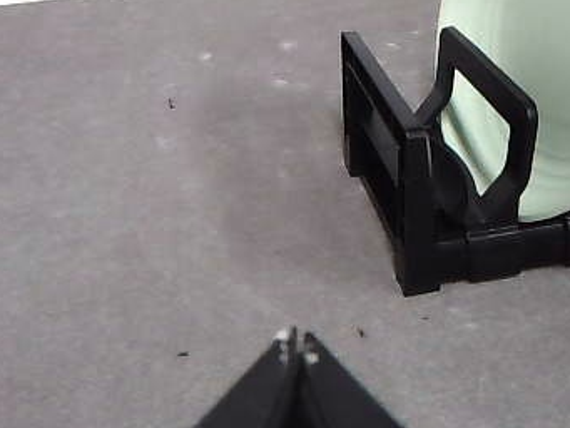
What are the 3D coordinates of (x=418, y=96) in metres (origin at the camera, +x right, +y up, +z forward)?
(0.088, 0.078, 0.496)

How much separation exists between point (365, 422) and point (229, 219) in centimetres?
29.3

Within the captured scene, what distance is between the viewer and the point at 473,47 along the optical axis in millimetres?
356

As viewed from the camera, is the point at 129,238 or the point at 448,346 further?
the point at 129,238

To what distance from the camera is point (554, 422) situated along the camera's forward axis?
0.263 m

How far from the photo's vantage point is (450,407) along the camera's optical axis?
10.74 inches

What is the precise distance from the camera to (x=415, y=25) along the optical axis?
59.9cm

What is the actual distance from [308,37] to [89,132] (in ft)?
0.660

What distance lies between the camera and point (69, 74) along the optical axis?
0.569 metres

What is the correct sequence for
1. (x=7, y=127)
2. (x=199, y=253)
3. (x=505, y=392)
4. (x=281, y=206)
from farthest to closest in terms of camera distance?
(x=7, y=127), (x=281, y=206), (x=199, y=253), (x=505, y=392)

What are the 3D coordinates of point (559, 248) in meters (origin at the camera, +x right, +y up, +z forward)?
(0.119, -0.015, 0.329)

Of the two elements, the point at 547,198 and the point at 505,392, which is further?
the point at 547,198

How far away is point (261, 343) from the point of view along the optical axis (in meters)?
0.308

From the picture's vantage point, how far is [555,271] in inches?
13.00

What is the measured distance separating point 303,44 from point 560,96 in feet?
0.904

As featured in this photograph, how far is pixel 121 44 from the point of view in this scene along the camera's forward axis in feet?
2.011

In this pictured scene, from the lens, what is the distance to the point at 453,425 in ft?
0.870

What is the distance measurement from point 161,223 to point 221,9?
33.6cm

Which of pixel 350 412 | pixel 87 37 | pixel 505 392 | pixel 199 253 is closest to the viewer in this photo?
pixel 350 412

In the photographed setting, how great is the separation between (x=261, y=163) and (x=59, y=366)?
17.4 cm

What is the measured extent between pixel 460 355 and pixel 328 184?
0.464ft

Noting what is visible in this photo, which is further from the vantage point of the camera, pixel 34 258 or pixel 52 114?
pixel 52 114

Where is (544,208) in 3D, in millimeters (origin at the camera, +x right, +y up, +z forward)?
(107, 2, 312)
